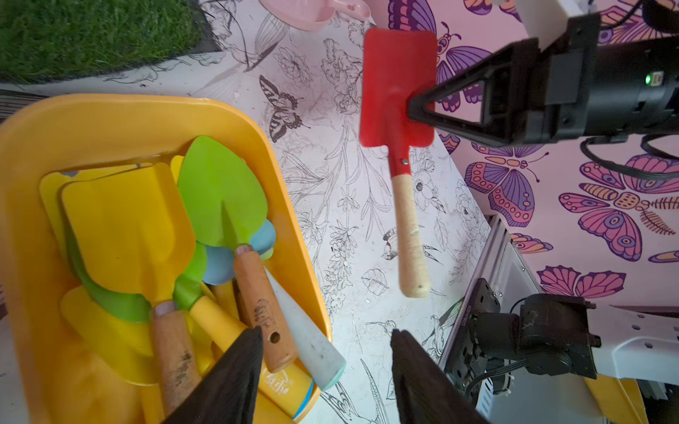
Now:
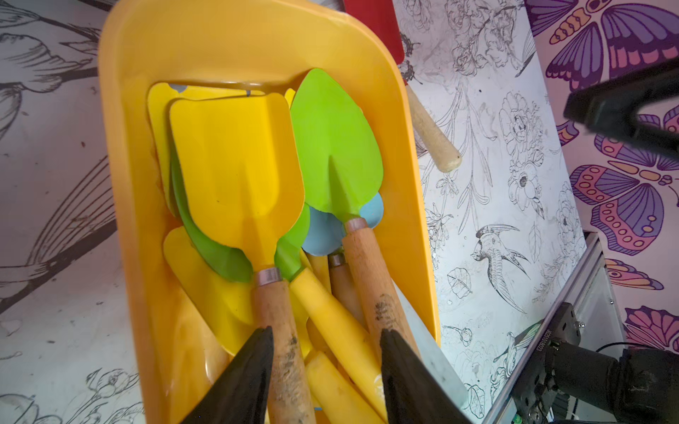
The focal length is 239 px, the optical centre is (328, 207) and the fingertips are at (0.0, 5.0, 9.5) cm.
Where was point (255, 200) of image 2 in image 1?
[153, 250]
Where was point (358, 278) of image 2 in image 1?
[243, 292]
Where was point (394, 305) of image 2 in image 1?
[268, 306]
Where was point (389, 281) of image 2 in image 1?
[270, 289]
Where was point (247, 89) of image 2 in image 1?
[137, 163]
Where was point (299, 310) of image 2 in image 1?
[198, 332]
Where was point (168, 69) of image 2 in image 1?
[58, 161]
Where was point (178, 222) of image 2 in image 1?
[77, 282]
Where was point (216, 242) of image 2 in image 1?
[117, 292]
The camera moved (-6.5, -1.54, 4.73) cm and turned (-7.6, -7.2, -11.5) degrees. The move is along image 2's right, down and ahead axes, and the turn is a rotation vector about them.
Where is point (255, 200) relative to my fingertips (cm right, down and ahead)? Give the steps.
In image 1: (153, 250)
Lens distortion: small
Corrected for the turn = (153, 250) rotated by (7.6, 7.2, 11.5) degrees = (195, 186)
Shift in x = 195 − 255 = -60 px
Pixels from centre = 195 − 328 = -133 px
Depth = (focal length × move right − pixels from centre × move ahead) ÷ shift = (239 × (-6.5) − (-133) × 4.73) ÷ (-60) = (-1553.5 − (-629.09)) ÷ (-60) = -924.41 ÷ (-60) = 15.4 cm
Right of the camera = (x − centre x) × depth ÷ focal length = (255 − 328) × 15.4 ÷ 239 = -4.7 cm
Down from the camera = (y − centre y) × depth ÷ focal length = (200 − 207) × 15.4 ÷ 239 = -0.5 cm
Offset = (right, down, depth) − fingertips = (-4.7, -0.5, 15.4) − (0.0, 5.0, 9.5) = (-4.7, -5.5, 5.9) cm
If I closed now, would that point be between the fingertips? no
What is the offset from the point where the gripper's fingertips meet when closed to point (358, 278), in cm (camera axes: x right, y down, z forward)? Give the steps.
In image 1: (243, 292)
Lens distortion: small
Corrected for the turn = (243, 292) rotated by (7.6, 7.2, 11.5) degrees = (267, 241)
Shift in x = 267 − 358 = -91 px
Pixels from centre = 267 − 328 = -61 px
Depth = (focal length × move right − pixels from centre × move ahead) ÷ shift = (239 × (-6.5) − (-61) × 4.73) ÷ (-91) = (-1553.5 − (-288.53)) ÷ (-91) = -1264.97 ÷ (-91) = 13.9 cm
Right of the camera ≈ 1.7 cm
Down from the camera ≈ 3.8 cm
Offset = (right, down, depth) − fingertips = (1.7, 3.8, 13.9) − (0.0, 5.0, 9.5) = (1.7, -1.2, 4.4) cm
If I closed now, would that point be between the fingertips? no
